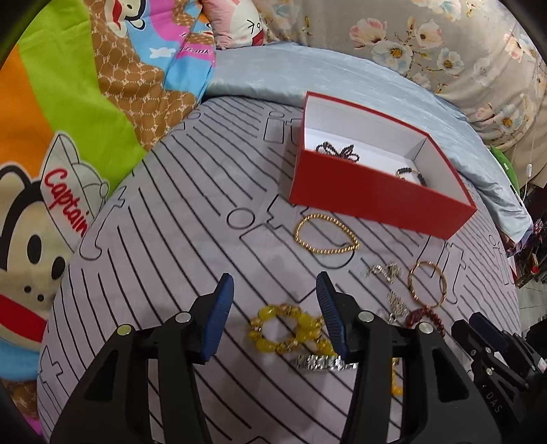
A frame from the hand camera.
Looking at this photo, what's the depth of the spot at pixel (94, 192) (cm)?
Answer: 17 cm.
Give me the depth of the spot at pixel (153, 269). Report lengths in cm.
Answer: 15 cm.
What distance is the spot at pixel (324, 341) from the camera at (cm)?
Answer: 14 cm.
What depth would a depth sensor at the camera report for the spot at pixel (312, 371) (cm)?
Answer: 12 cm.
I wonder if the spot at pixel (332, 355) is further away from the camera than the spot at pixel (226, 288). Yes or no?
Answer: Yes.
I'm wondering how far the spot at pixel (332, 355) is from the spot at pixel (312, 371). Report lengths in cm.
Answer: 2 cm.
